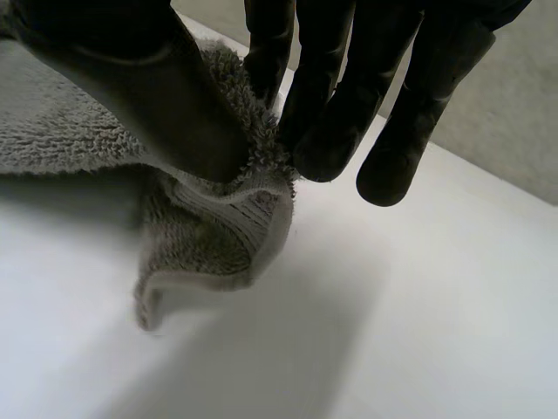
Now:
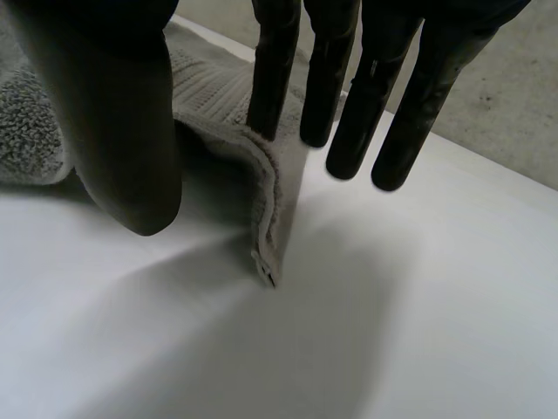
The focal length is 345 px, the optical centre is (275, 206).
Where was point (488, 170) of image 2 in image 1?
[439, 159]
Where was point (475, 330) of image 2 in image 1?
[401, 289]
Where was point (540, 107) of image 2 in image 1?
[484, 103]
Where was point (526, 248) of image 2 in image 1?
[454, 228]
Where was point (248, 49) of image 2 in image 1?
[225, 37]
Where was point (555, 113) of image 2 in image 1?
[497, 109]
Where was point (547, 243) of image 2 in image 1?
[472, 223]
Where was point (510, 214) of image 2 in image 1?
[449, 199]
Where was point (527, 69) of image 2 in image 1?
[475, 68]
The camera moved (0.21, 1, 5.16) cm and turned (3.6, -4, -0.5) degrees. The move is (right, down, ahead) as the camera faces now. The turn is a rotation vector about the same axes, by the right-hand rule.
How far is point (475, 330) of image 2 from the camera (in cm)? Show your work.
In image 1: (401, 289)
Lens distortion: small
Corrected for the turn = (401, 289) rotated by (-3.6, 4, 0.5) degrees = (431, 316)
Disparity in x = 431 - 475 = -44 px
Pixels from centre = 431 - 275 = 156 px
Depth = (focal length * move right - pixels from centre * move ahead) / disparity = (345 * 0.21 - 156 * 5.16) / (-44) = (72.45 - 804.96) / (-44) = -732.51 / (-44) = 16.6 cm
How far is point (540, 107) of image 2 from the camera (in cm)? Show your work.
In image 1: (484, 103)
Lens distortion: small
Corrected for the turn = (484, 103) rotated by (-3.6, 4, 0.5) degrees = (515, 124)
Disparity in x = 515 - 540 = -25 px
Pixels from centre = 515 - 275 = 240 px
Depth = (focal length * move right - pixels from centre * move ahead) / disparity = (345 * 0.21 - 240 * 5.16) / (-25) = (72.45 - 1238.4) / (-25) = -1165.95 / (-25) = 46.6 cm
